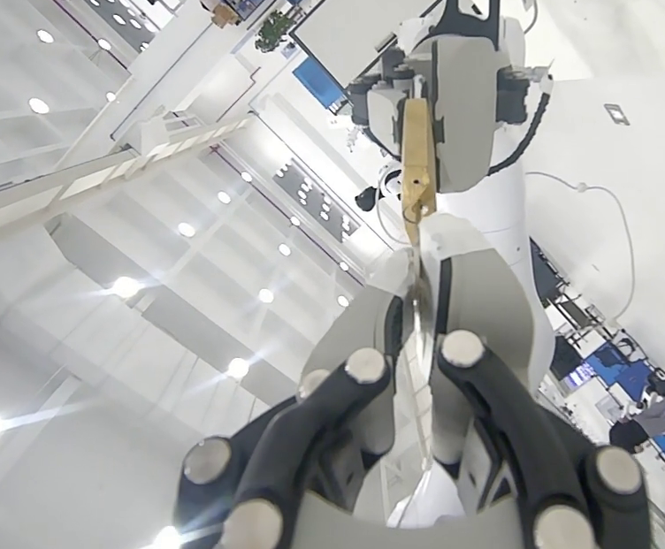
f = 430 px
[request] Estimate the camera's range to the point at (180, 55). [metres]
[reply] Depth: 4.830 metres.
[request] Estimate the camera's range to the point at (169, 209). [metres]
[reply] Depth: 5.302 metres.
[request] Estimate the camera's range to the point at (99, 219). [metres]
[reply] Depth: 4.519 metres.
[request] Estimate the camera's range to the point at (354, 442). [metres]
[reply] Depth: 0.086 metres.
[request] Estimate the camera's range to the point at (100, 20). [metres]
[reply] Depth: 5.775 metres.
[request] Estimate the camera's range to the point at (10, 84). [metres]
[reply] Depth: 4.293 metres.
